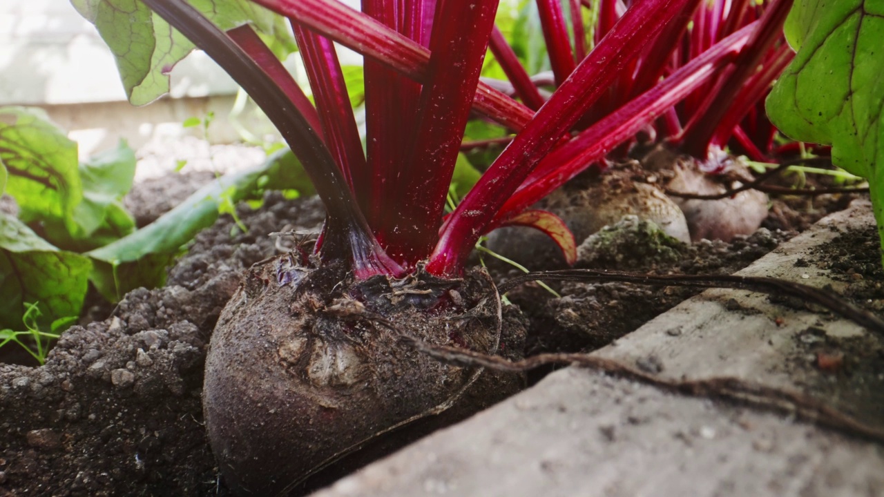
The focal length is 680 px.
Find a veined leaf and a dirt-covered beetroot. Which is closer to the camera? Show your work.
Veined leaf: pixel (98, 203), depth: about 33.5 cm
Dirt-covered beetroot: pixel (341, 367), depth: about 18.5 cm
Comparison: 18.5 < 33.5
Closer to the camera: dirt-covered beetroot
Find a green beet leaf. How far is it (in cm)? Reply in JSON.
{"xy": [185, 223], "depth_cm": 30.8}
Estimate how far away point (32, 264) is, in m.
0.276
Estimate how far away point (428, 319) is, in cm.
19.2
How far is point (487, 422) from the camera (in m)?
0.143
